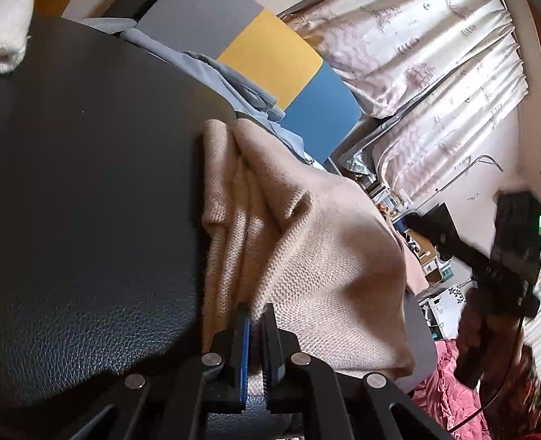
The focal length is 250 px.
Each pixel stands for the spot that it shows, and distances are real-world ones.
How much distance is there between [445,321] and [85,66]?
3413 mm

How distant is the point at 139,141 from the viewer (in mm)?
172

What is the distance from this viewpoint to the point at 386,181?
66.12 inches

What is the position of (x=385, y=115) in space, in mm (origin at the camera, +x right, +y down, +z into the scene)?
(715, -659, 1311)

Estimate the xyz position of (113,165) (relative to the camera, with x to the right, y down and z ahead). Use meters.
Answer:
(-0.101, -0.039, 0.135)

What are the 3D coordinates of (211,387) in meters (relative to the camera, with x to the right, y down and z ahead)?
(-0.018, 0.053, 0.064)

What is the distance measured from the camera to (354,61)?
1.072 meters

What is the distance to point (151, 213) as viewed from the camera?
5.39 inches

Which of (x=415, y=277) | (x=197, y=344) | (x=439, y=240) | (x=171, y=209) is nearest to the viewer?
(x=197, y=344)

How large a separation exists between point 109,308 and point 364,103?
4.894 ft

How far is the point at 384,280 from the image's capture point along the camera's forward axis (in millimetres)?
183

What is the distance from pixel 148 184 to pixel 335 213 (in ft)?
0.437

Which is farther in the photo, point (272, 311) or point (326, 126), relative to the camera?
point (326, 126)

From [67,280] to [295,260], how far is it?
4.82 inches

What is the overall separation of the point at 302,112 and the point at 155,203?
42.53 inches

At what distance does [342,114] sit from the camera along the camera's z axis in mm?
1171

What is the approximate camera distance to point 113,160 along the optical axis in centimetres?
13.8

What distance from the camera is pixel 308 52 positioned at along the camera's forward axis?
929mm

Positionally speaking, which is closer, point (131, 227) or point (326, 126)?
point (131, 227)

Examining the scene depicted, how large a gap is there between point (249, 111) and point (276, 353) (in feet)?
2.936

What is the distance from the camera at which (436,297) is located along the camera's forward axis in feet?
8.139

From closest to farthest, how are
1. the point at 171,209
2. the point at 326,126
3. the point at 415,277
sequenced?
the point at 171,209, the point at 415,277, the point at 326,126

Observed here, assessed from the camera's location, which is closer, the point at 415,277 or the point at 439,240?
the point at 439,240
